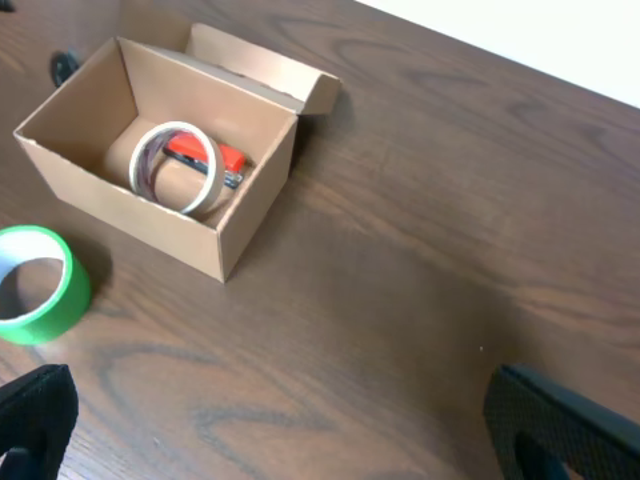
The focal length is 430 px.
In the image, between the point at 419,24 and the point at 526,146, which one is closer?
the point at 526,146

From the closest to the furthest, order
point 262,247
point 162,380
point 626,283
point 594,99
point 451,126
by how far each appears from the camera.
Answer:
point 162,380
point 262,247
point 626,283
point 451,126
point 594,99

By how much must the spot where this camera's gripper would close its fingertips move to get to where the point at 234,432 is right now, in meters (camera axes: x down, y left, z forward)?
(0.118, 0.059, 0.243)

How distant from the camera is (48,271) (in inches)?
14.60

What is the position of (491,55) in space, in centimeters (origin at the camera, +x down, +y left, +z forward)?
(-24.8, -22.8, 60.2)

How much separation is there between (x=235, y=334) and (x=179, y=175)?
0.177 meters

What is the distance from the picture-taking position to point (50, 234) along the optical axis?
0.332m

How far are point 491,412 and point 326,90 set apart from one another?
1.422 ft

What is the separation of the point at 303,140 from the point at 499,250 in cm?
23.6

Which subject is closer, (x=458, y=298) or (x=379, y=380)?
(x=379, y=380)

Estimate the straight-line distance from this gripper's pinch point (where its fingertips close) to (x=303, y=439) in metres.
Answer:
0.280

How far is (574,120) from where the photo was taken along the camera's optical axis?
22.17 inches

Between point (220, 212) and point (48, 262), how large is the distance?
0.165m

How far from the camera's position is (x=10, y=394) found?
2.81 inches

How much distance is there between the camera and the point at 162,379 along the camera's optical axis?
34.6cm

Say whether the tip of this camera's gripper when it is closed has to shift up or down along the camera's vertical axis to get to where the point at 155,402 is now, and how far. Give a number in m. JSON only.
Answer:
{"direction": "down", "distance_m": 0.097}

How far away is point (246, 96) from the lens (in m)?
0.380

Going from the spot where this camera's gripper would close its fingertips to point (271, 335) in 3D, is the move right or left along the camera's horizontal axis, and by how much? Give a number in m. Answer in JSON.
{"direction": "left", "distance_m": 0.034}

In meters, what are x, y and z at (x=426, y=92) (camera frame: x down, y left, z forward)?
(-0.183, -0.130, 0.550)

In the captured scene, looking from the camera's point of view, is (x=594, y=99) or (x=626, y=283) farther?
(x=594, y=99)

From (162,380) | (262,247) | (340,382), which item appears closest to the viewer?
(162,380)

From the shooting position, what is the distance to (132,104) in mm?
447

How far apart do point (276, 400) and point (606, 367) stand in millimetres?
301

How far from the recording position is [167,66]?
15.34 inches

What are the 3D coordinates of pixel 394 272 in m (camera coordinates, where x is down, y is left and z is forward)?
(0.031, -0.070, 0.427)

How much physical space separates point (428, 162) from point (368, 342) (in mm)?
222

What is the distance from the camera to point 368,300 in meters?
0.409
